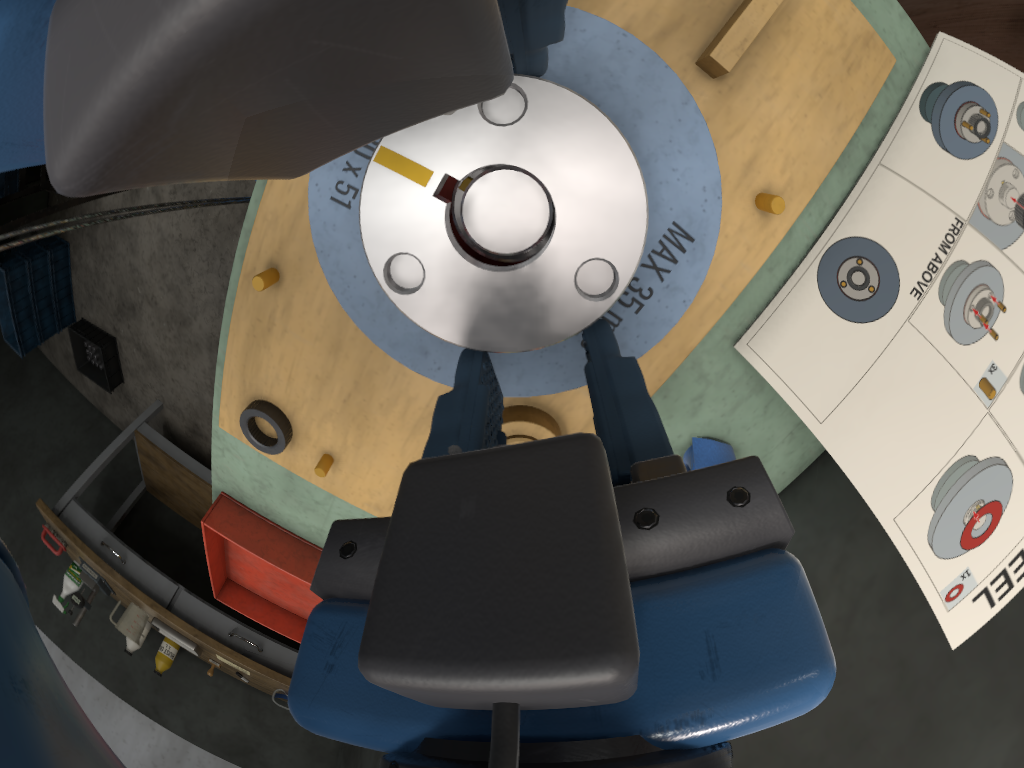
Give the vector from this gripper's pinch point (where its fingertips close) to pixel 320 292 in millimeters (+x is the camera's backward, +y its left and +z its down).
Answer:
(-110, 155, -60)

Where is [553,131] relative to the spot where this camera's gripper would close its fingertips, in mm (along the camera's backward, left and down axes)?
(52, -2, -70)

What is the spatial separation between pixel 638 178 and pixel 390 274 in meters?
0.093

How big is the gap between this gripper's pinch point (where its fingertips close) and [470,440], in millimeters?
59

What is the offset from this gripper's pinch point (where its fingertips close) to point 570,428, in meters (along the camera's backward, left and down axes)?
(-0.161, -0.037, 0.045)

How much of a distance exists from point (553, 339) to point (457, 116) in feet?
0.279

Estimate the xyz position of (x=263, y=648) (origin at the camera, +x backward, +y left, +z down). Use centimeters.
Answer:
(-104.5, 94.2, 100.2)

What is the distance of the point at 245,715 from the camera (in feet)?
3.547

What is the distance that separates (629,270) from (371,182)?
9.4cm

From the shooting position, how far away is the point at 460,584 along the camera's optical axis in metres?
0.041

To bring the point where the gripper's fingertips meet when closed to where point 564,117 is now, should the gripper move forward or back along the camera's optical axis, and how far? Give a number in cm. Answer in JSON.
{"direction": "back", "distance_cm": 5.4}

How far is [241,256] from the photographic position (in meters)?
0.263

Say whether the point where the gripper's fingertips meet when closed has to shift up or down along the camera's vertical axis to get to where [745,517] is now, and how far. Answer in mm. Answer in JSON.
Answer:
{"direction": "down", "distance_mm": 32}

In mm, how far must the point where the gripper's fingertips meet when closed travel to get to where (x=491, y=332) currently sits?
26

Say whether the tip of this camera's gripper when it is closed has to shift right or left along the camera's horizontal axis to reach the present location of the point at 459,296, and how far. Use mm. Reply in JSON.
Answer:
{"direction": "left", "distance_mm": 30}

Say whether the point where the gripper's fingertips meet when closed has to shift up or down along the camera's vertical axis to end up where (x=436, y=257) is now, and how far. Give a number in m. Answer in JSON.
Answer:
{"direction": "up", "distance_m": 0.034}

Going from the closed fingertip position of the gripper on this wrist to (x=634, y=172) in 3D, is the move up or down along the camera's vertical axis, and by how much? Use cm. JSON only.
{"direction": "up", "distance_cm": 5.9}

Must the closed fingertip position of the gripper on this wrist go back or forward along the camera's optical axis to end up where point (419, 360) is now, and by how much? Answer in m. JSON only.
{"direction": "forward", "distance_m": 0.047}

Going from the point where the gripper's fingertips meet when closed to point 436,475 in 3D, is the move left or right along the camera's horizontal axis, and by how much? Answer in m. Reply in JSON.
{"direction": "left", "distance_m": 0.022}

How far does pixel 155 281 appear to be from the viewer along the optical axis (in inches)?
44.80
